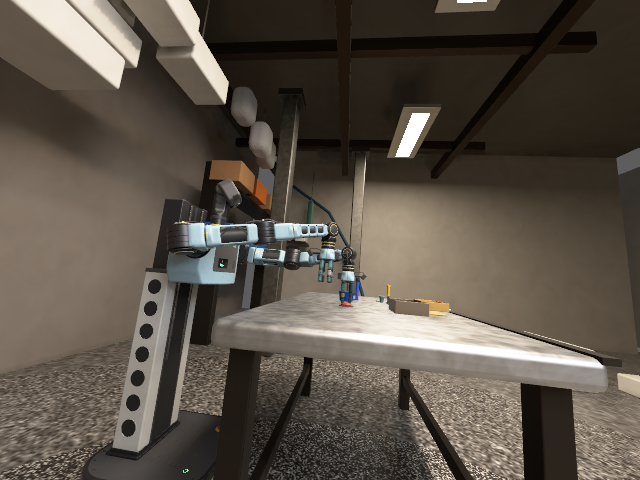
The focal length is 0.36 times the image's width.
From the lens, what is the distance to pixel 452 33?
2.97 m

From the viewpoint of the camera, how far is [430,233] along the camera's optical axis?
538.8 cm

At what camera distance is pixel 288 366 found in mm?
2552

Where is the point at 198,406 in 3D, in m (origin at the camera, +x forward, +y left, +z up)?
(1.675, 0.824, -1.130)

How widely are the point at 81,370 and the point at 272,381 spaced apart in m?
1.59

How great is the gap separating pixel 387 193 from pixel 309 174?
1881 millimetres

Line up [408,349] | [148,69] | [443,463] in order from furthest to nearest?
[148,69], [443,463], [408,349]

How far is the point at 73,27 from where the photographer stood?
1.28m

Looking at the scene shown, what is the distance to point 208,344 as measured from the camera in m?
3.04

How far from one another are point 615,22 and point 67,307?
638.9 centimetres

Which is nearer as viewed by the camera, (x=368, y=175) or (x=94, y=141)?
(x=94, y=141)

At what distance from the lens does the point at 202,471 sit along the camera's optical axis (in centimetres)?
83.7

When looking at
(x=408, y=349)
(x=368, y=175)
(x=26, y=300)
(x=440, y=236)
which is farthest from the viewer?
(x=368, y=175)

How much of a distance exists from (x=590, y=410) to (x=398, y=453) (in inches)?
79.89

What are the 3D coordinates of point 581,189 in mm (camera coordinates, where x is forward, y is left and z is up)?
(5209, -5518, 1066)

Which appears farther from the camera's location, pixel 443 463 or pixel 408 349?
pixel 443 463

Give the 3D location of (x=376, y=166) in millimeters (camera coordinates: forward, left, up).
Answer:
(5763, -1319, 1716)

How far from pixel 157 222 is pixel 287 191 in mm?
1855

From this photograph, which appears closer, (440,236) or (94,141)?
(94,141)

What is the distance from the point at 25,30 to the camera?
3.889 ft

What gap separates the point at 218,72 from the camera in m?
2.09

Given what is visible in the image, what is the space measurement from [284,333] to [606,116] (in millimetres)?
6380

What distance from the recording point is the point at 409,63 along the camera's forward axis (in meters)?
3.41
